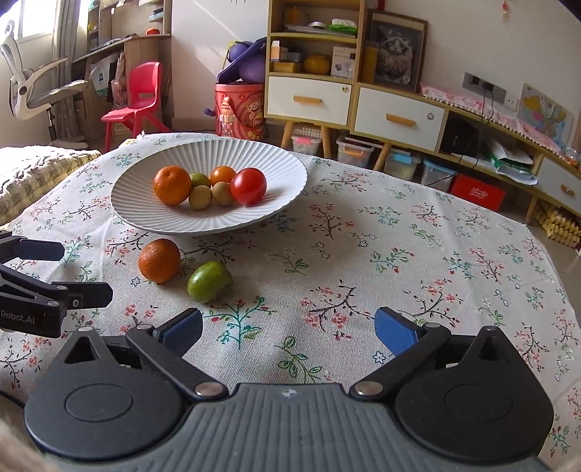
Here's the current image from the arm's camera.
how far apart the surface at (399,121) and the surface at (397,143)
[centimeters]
Around 10.4 cm.

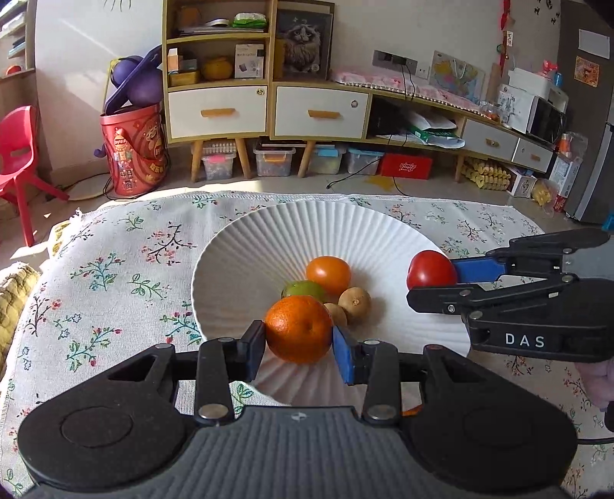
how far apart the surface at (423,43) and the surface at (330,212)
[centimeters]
Around 141.8 cm.

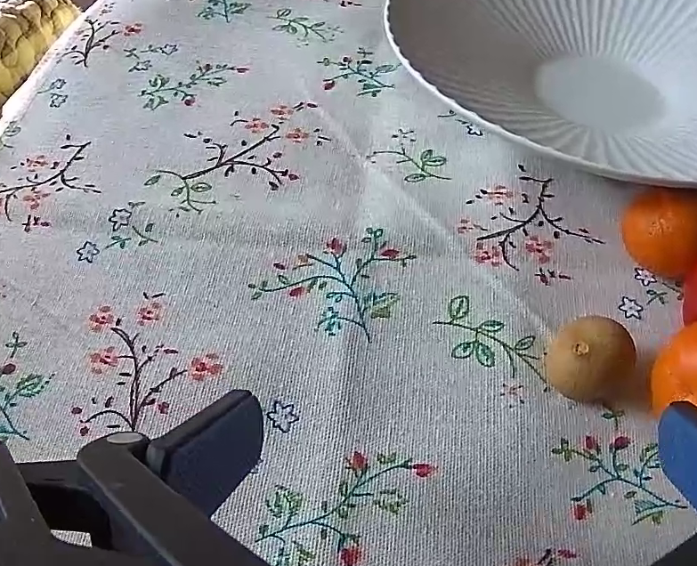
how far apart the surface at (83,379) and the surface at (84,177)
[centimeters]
Around 9.9 cm.

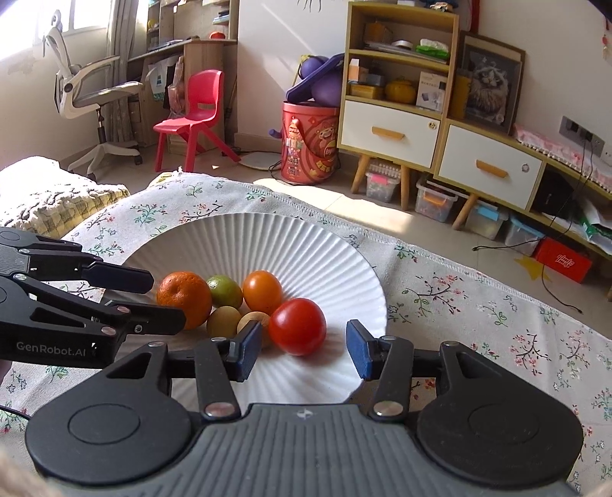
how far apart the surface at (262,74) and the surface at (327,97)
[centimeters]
Around 56.3 cm.

